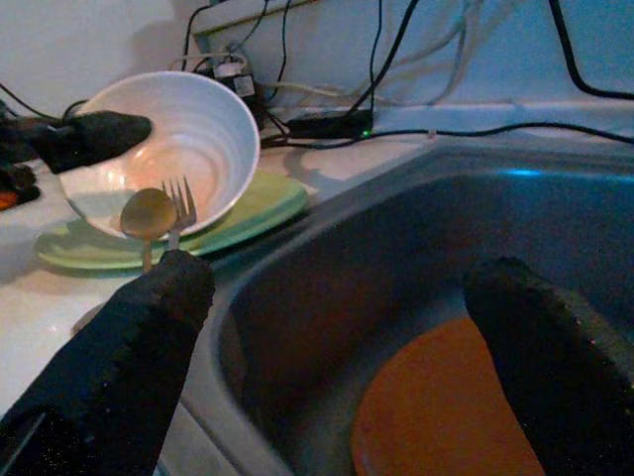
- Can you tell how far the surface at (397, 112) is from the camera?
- About 55.3 cm from the camera.
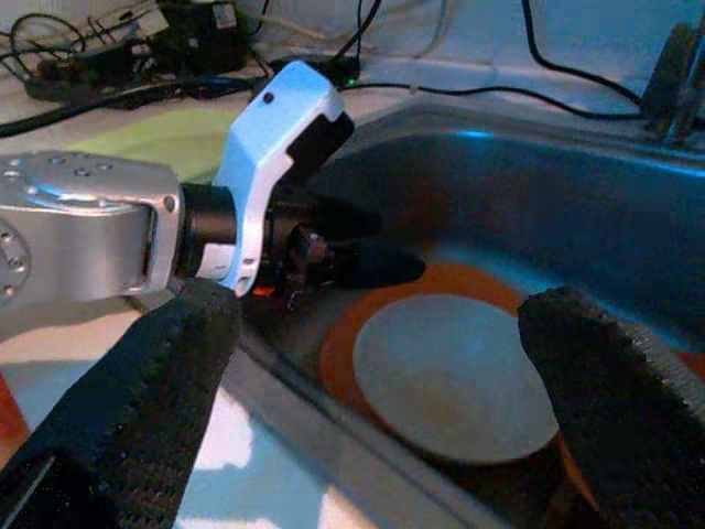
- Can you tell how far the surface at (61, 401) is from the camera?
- About 6.1 cm from the camera.
